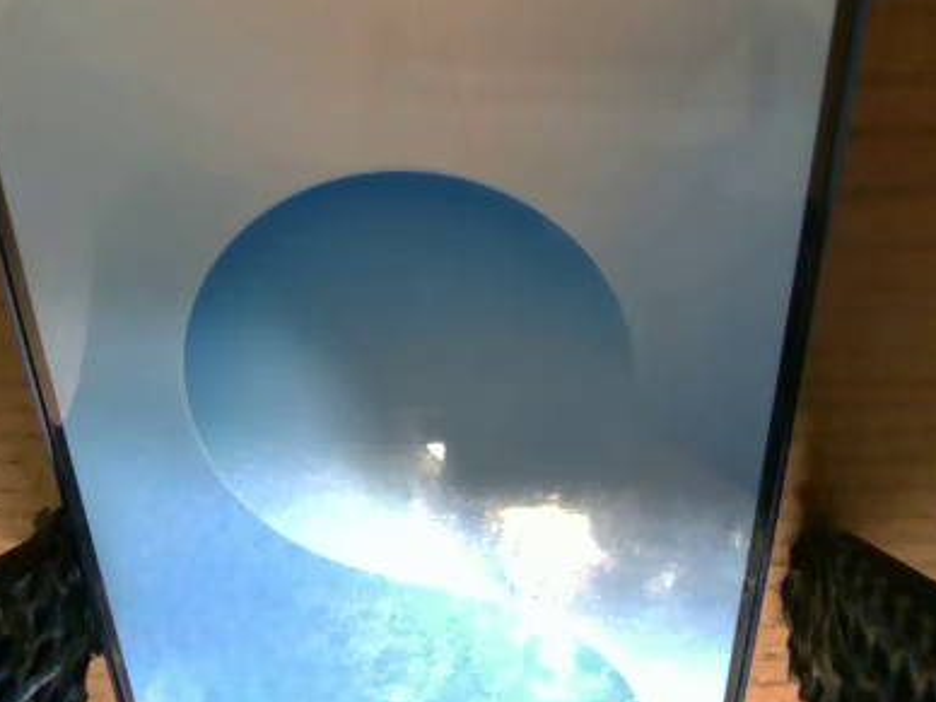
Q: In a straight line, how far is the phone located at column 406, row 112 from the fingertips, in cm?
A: 5.8
